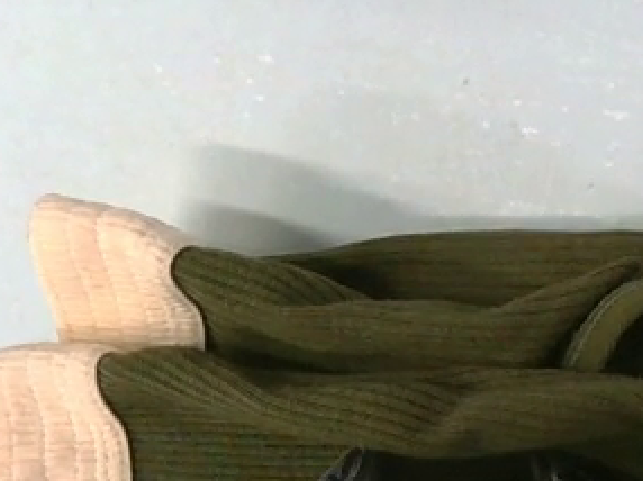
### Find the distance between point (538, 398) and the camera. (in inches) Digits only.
4.9

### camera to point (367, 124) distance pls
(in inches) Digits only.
6.7

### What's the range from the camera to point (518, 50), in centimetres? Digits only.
15.1

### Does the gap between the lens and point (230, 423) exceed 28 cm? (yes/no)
No

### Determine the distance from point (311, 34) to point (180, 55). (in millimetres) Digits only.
35

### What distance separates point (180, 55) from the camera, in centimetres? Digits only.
20.0

